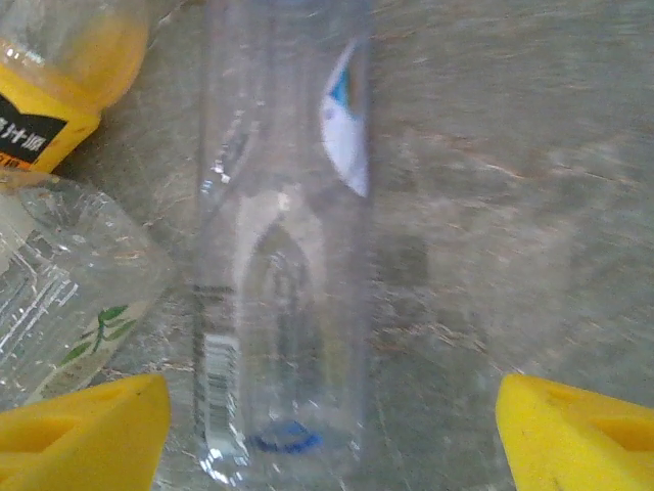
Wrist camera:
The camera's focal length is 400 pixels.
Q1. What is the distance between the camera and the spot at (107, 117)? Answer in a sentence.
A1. The spot at (107, 117) sits about 17.5 cm away.

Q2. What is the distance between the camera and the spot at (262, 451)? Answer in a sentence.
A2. The spot at (262, 451) sits about 11.3 cm away.

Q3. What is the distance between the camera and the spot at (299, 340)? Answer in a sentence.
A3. The spot at (299, 340) sits about 11.7 cm away.

